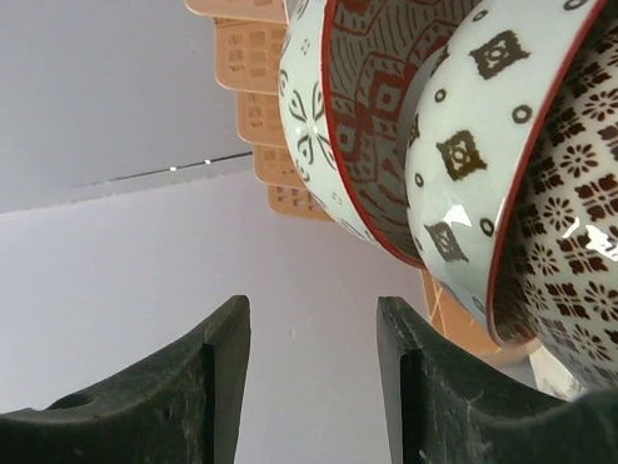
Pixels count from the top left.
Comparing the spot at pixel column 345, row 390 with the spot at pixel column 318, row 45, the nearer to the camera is the spot at pixel column 318, row 45.
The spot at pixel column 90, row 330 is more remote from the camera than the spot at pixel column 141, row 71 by 86mm.
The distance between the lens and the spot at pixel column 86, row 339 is 630mm.
